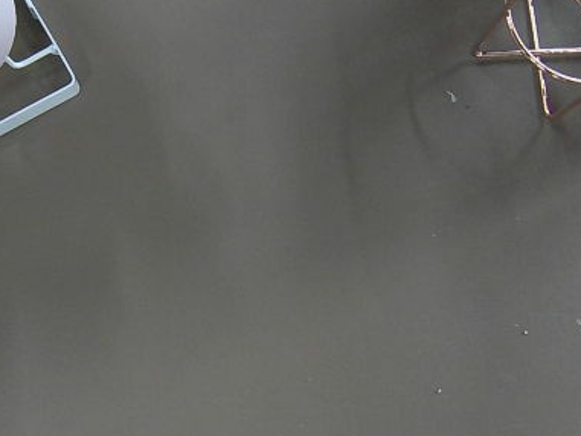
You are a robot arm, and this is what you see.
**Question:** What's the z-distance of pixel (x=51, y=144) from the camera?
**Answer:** Approximately 41.3 centimeters.

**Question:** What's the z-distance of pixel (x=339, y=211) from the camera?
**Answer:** Approximately 42.1 centimeters.

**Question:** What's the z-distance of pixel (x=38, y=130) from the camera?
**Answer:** Approximately 41.4 centimeters.

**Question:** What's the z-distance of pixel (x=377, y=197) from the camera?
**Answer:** Approximately 42.5 centimeters.

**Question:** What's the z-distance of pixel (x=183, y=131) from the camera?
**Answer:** Approximately 42.2 centimeters.

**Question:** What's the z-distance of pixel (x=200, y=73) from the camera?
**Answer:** Approximately 43.0 centimeters.

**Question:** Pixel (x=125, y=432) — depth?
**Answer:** Approximately 38.4 centimeters.

